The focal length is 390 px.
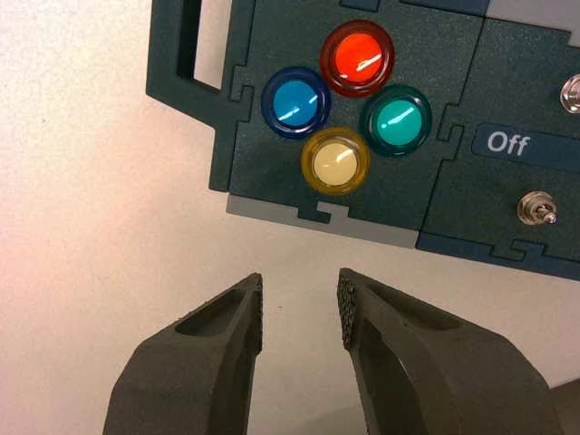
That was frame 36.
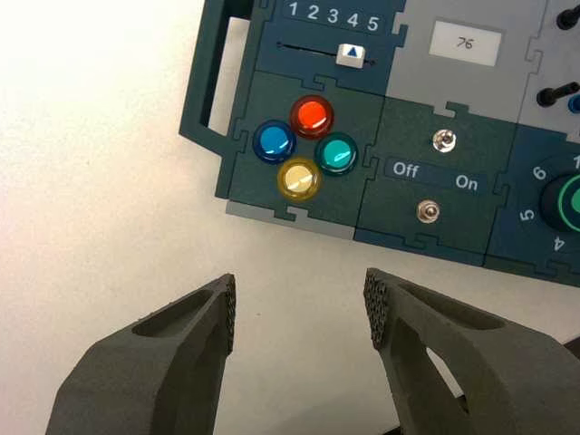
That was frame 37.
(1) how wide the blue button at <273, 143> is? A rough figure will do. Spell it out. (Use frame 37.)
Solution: three centimetres
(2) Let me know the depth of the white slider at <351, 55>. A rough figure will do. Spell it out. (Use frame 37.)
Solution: twenty-seven centimetres
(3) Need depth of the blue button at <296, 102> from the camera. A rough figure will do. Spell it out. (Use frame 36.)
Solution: seventeen centimetres
